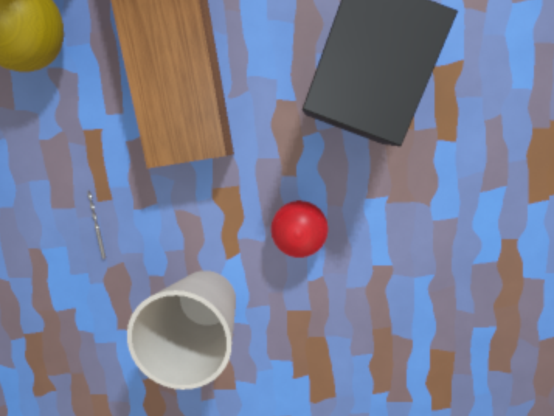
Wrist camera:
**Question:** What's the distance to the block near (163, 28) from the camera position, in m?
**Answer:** 0.330 m.

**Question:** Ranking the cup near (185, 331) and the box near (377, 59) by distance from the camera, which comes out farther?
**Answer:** The cup.

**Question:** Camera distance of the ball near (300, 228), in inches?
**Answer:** 13.1 in.

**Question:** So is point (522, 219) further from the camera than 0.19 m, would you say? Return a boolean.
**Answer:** True

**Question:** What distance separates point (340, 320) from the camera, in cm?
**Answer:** 38.1 cm.

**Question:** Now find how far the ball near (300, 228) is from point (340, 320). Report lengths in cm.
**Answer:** 9.4 cm.

